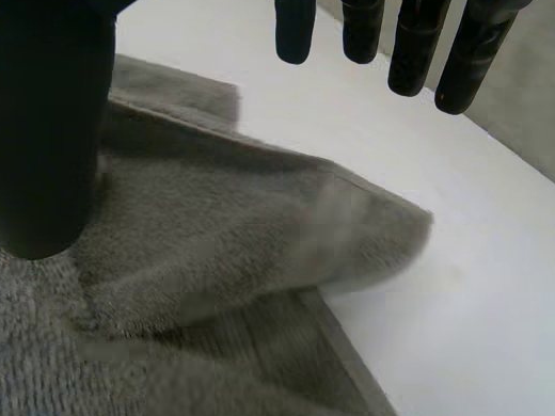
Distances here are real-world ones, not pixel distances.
Based on this photo, what's the distance between the point at (346, 85) and the point at (511, 96)?
Answer: about 244 mm
Give me the depth of the point at (346, 85).
Answer: about 585 mm
depth of the point at (552, 26)
Answer: about 547 mm
how much further back is the point at (448, 118) compared to the point at (554, 372)
Answer: about 272 mm
Tell me whether the point at (217, 305) is closer to the camera than the point at (511, 96). Write 1 for yes and 0 for no.
Answer: 1
From the camera, how far is the point at (492, 134)?
Answer: about 631 mm
